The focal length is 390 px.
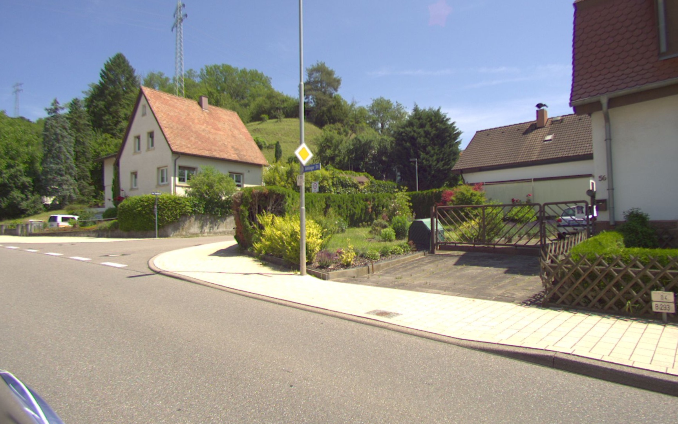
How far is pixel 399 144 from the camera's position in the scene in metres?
43.2

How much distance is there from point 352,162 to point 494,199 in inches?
994

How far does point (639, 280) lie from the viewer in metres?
5.19

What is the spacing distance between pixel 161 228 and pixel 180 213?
148cm

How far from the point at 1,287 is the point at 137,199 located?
18158 millimetres

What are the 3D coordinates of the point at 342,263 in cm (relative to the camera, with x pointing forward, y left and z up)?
(1009, -10, -128)

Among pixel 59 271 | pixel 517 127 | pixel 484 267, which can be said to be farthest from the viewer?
pixel 517 127

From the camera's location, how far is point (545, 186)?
75.5ft

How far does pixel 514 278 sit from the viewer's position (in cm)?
806

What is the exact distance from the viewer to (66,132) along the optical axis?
47.0 m

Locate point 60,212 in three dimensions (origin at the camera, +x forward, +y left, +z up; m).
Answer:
(45.99, 32.32, -0.04)

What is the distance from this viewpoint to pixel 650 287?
5.06m

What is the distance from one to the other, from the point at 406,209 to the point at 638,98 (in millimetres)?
14314

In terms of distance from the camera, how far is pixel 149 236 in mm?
25915

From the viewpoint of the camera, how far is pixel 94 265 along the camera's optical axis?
41.1 ft

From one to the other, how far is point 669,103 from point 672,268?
212 inches

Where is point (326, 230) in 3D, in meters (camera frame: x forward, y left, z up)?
(10.57, 0.34, -0.49)

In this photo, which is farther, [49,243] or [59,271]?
[49,243]

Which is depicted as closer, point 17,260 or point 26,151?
point 17,260

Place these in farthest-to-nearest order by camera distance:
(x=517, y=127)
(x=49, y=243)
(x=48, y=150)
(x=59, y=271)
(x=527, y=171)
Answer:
(x=48, y=150) > (x=517, y=127) > (x=527, y=171) > (x=49, y=243) > (x=59, y=271)

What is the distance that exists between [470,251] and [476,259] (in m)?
0.64

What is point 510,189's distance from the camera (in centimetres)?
2436

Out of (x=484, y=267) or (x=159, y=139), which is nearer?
(x=484, y=267)
